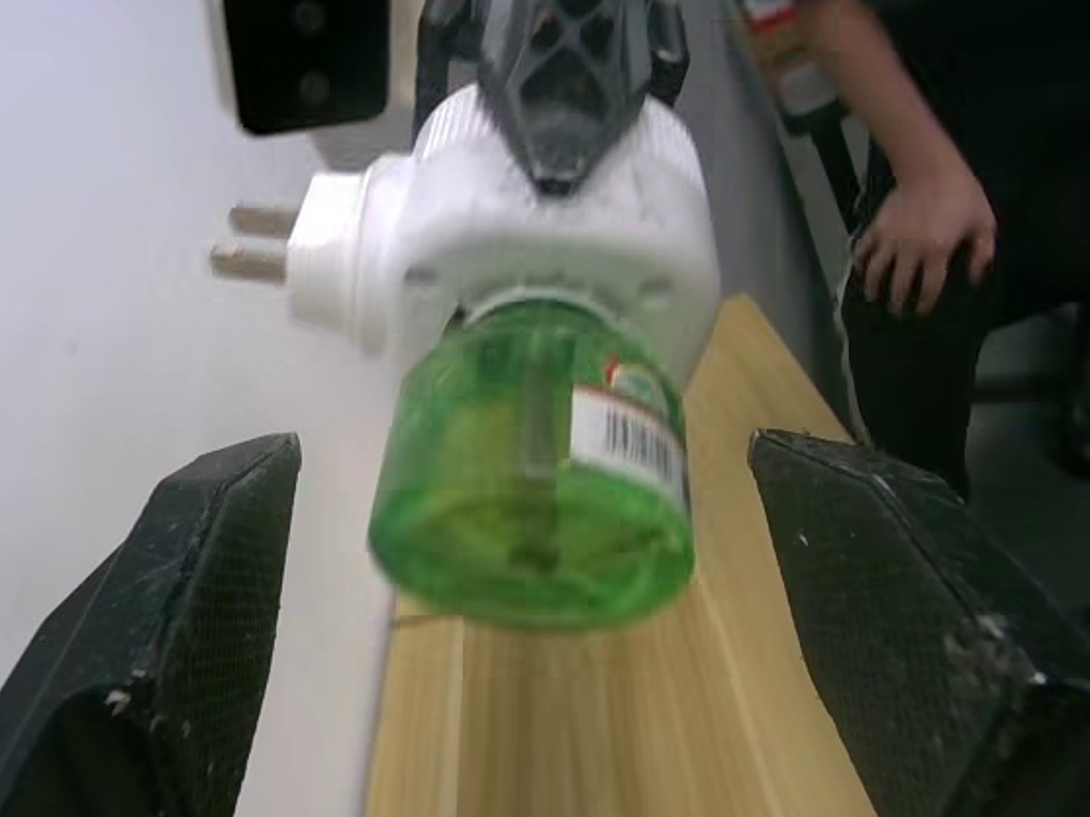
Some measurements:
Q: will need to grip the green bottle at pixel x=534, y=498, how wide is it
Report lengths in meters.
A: 0.039 m
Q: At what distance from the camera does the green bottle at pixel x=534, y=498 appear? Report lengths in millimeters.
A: 90 mm
